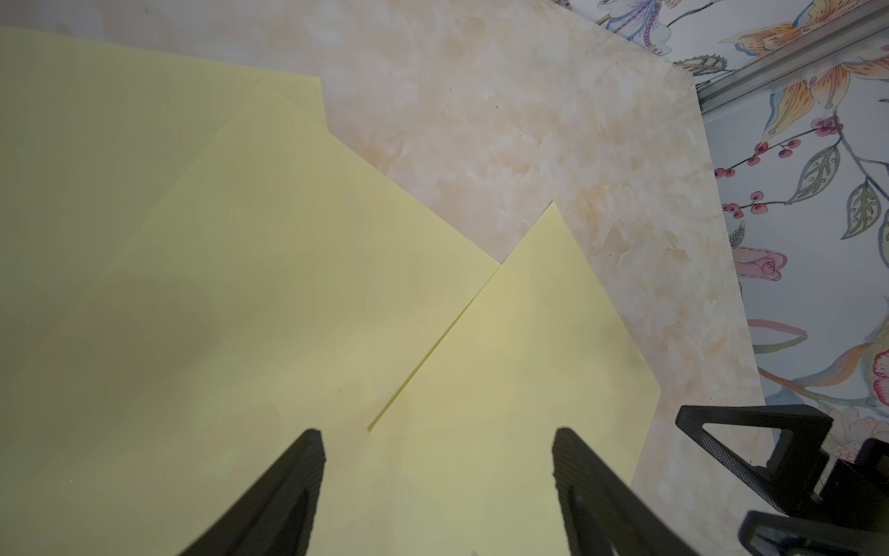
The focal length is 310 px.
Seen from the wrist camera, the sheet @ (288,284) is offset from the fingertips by 6.7 cm to the left.
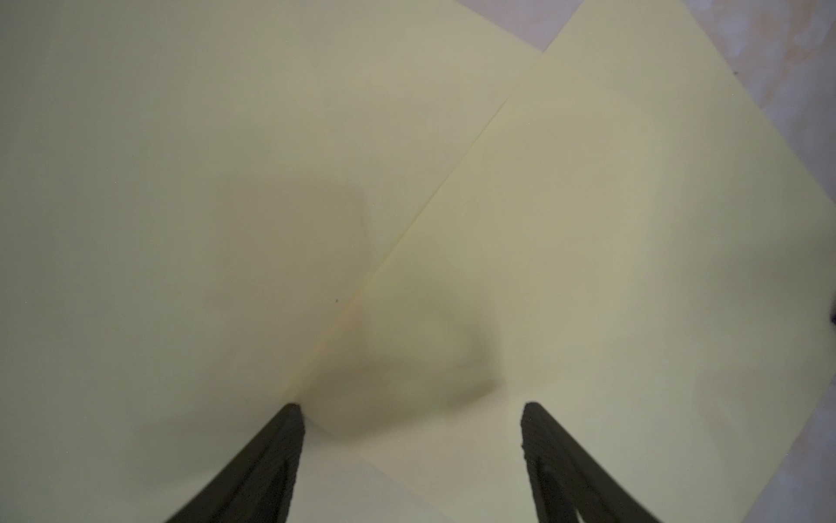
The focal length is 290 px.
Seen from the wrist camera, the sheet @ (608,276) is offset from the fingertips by 7.5 cm to the right.
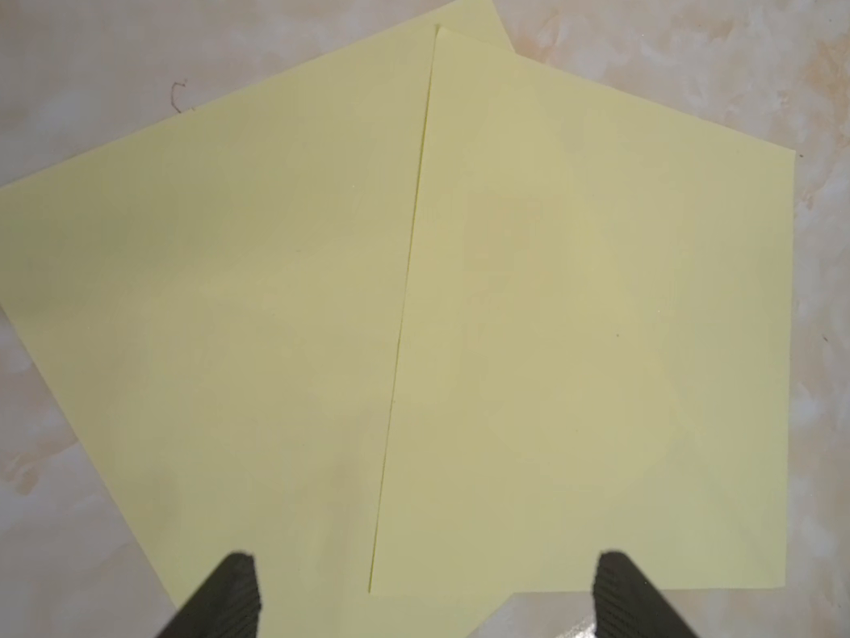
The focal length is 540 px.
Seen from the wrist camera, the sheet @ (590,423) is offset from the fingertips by 6.5 cm to the right.
